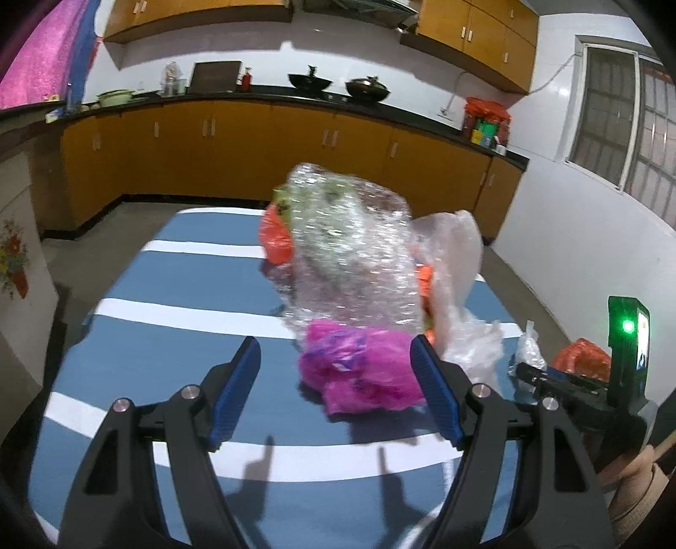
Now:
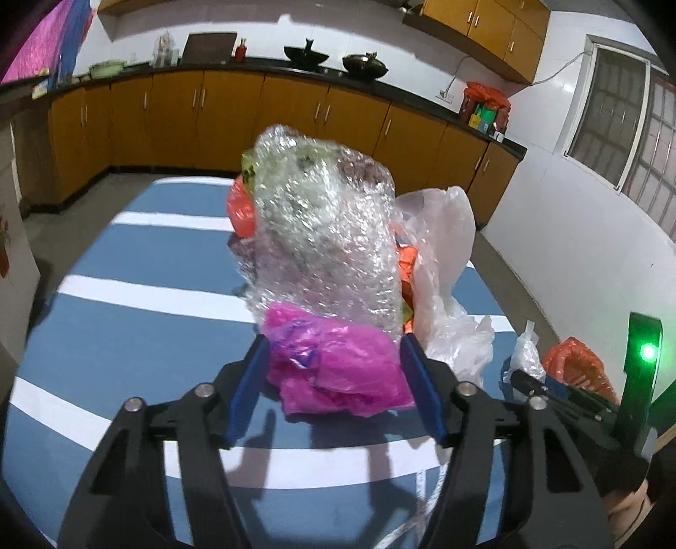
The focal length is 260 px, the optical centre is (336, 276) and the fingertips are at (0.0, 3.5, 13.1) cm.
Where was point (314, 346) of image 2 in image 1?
[355, 352]
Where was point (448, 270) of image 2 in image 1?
[460, 284]
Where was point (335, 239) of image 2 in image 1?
[364, 262]
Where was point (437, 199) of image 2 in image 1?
[447, 222]
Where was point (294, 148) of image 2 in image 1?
[322, 184]
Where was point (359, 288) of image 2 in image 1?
[386, 303]
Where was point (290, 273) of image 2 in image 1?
[325, 293]
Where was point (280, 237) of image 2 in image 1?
[315, 262]
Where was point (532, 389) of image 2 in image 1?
[534, 376]
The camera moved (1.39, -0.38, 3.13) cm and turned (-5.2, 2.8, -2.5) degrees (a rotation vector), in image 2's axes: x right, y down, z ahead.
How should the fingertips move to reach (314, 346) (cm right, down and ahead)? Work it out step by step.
Same point in image 1: (355, 352)
Lens distortion: small
Corrected for the turn = (355, 352) rotated by (5.2, -2.8, 2.5) degrees = (339, 327)
Shift in x = 339 − 314 = 25 px
Pixels from centre = 339 − 336 = 3 px
Depth = (focal length × move right − pixels from centre × move ahead) ÷ shift = (260 × 1.39 − 3 × 3.13) ÷ 25 = (361.4 − 9.39) ÷ 25 = 352.01 ÷ 25 = 14.1 cm
Right of the camera ≈ -1.2 cm
Down from the camera ≈ 4.0 cm
Offset = (right, down, depth) − fingertips = (-1.2, 4.0, 14.1) − (0.0, 3.5, 13.1) = (-1.2, 0.5, 1.0) cm
Between the fingers? maybe
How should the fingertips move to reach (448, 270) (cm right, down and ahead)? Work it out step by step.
Same point in image 1: (460, 284)
Lens distortion: small
Corrected for the turn = (460, 284) rotated by (5.2, -2.8, 2.5) degrees = (445, 265)
Shift in y = 265 − 270 = -5 px, too small to triangulate
Depth by eye ≈ 22.5 cm
Right of the camera ≈ 10.4 cm
Down from the camera ≈ -0.6 cm
Offset = (right, down, depth) − fingertips = (10.4, -0.6, 22.5) − (0.0, 3.5, 13.1) = (10.4, -4.1, 9.4) cm
Between the fingers? no
